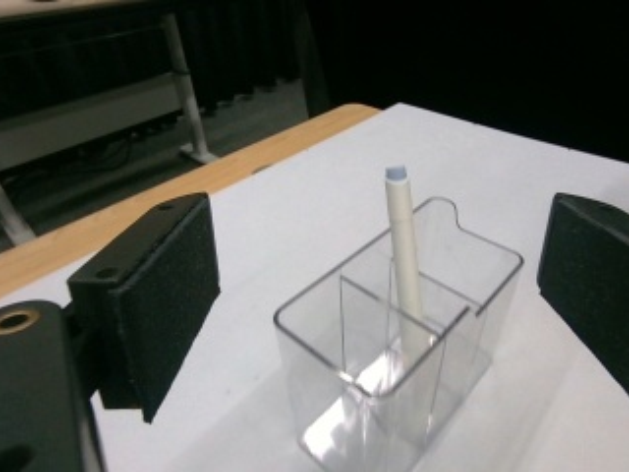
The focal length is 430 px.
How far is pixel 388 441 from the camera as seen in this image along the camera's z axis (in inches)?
7.22

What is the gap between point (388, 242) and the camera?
0.236 m

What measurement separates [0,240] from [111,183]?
439mm

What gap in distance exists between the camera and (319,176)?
0.494 meters

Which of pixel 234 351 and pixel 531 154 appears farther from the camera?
pixel 531 154

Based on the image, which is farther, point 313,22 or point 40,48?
point 40,48

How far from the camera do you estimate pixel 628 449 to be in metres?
0.222

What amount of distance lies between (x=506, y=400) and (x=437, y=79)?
883 millimetres

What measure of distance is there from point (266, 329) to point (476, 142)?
37.7 cm

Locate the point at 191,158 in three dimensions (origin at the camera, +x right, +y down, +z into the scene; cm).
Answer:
(-54.8, -35.0, 196.8)

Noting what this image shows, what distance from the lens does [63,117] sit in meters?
1.548

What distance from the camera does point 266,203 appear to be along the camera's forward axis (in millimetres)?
452

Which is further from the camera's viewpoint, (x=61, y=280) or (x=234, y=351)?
(x=61, y=280)

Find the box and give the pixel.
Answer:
(394,345)

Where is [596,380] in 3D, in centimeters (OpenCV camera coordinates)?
(17.9, 9.2, 25.6)

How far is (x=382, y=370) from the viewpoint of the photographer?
27.7 cm

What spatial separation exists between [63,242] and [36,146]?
52.92 inches

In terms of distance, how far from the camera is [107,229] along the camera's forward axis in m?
0.453
